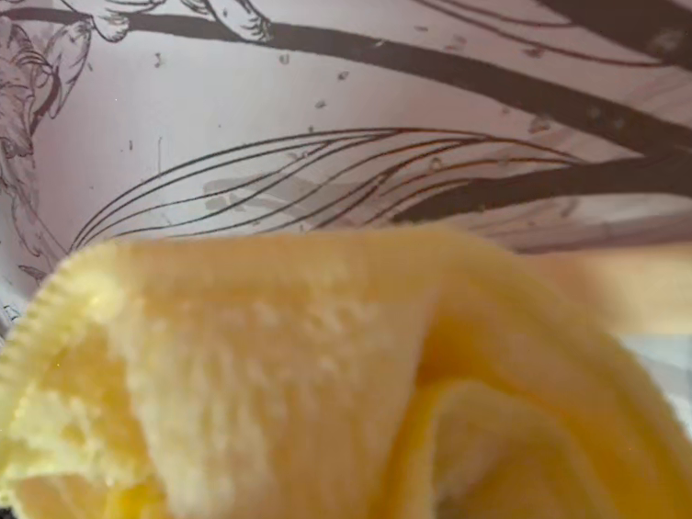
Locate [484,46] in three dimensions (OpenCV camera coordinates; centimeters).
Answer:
(2.6, -3.8, 11.4)

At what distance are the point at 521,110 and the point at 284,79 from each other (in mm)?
55

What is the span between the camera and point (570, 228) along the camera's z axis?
0.395 ft

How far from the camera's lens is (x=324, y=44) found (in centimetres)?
13.2

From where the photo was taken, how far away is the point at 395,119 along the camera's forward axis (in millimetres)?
130

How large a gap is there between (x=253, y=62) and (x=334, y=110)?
0.97 inches

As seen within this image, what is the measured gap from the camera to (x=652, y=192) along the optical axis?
111mm

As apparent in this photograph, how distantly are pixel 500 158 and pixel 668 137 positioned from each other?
28 mm

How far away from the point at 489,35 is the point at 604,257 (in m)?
0.04

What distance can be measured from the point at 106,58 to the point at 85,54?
0.01m

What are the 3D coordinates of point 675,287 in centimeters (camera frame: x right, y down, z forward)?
(5.5, 0.3, 11.4)

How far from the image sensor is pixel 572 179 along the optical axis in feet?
0.38

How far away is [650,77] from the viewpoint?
10.3 cm

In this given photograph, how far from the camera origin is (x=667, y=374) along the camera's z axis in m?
0.12

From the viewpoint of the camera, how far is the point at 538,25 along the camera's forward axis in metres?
0.11

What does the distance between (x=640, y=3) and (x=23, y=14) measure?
181mm

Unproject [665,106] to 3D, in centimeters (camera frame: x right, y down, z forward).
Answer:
(5.1, -2.4, 10.4)

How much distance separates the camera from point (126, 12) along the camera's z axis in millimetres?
160
